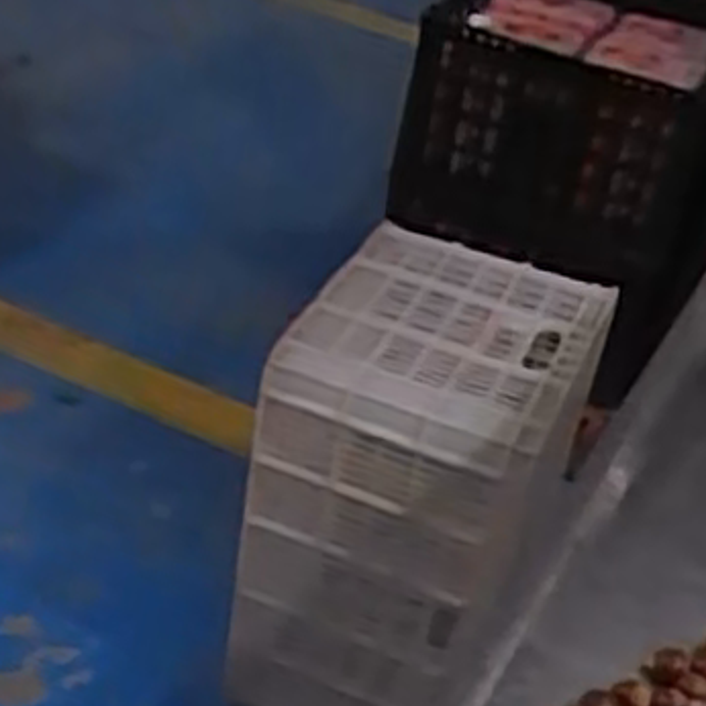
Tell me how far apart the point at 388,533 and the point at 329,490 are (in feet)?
0.263

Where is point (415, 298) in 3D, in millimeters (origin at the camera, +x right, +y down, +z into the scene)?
(70, -60, 1545)

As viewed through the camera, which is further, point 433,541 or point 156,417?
point 156,417

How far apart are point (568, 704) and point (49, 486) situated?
1292 millimetres

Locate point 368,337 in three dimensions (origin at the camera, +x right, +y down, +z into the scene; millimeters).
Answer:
(17, -17, 1540)

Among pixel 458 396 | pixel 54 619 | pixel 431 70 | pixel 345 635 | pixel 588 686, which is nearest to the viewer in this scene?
pixel 588 686

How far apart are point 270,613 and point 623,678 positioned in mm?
847

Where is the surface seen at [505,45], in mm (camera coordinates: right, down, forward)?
(202, -409, 1868)

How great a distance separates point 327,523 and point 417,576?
0.115 metres

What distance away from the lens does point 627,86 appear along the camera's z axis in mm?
1883

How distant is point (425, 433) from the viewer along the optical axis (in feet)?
4.542

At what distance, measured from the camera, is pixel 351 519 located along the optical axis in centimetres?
148.5

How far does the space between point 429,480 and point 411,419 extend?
7.2cm

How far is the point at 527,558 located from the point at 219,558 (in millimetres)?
627

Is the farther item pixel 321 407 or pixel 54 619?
pixel 54 619

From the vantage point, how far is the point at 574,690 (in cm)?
77.6

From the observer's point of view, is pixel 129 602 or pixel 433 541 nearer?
pixel 433 541

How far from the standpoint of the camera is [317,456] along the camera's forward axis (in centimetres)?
145.4

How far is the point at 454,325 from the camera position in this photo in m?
1.481

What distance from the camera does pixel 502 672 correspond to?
0.778 m

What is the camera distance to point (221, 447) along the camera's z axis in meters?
2.033

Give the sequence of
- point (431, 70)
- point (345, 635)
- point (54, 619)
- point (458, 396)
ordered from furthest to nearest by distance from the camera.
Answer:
point (431, 70) > point (54, 619) > point (345, 635) > point (458, 396)

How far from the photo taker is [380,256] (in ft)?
5.165
